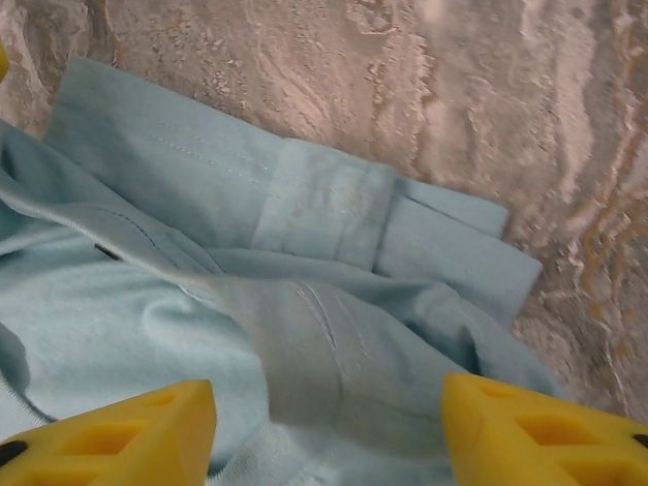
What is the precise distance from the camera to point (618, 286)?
14.0 centimetres

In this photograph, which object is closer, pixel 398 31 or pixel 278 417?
pixel 278 417

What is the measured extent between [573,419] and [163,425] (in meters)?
0.071

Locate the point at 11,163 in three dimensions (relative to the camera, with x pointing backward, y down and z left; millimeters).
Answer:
(-145, -29, 114)

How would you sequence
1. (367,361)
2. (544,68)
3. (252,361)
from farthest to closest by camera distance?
(544,68) > (252,361) > (367,361)

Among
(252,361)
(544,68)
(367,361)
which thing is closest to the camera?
(367,361)

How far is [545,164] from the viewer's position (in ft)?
0.486

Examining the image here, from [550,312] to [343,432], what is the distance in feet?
0.295

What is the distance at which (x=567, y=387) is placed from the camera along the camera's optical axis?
0.139 meters

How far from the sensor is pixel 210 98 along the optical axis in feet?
0.558

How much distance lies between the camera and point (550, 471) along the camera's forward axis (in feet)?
0.181

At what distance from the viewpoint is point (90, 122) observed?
0.171 metres

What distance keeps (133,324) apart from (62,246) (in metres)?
0.038

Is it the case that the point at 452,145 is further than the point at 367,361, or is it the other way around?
the point at 452,145

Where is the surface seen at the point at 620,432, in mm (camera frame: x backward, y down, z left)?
(-64, 30, -47)

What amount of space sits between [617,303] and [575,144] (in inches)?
2.32

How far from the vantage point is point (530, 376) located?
111 millimetres

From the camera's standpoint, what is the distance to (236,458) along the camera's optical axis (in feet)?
0.404

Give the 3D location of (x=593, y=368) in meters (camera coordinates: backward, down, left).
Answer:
(-0.139, 0.043, -0.093)

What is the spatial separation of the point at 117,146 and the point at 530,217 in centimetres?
16.8

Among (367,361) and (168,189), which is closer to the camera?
(367,361)

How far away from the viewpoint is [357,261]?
0.145 metres

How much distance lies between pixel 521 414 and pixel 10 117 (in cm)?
22.8
